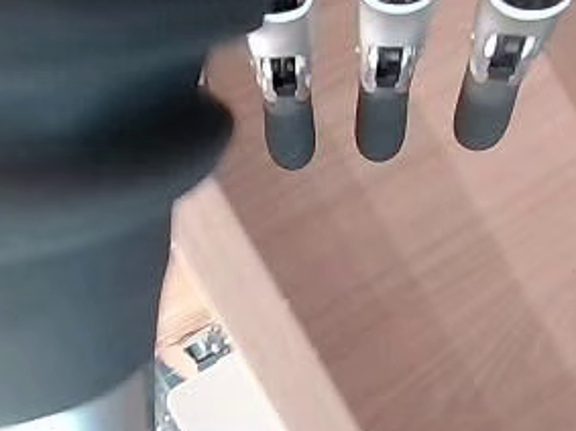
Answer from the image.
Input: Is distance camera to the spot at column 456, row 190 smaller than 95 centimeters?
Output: Yes
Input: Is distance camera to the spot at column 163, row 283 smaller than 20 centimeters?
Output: Yes
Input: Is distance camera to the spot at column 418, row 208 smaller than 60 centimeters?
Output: Yes
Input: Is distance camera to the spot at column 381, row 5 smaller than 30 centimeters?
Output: Yes
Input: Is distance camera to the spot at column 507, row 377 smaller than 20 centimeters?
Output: No
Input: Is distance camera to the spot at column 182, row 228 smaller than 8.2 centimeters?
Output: No
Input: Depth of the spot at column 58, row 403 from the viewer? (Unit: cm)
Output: Looking through the camera, the spot at column 58, row 403 is about 7.6 centimeters away.
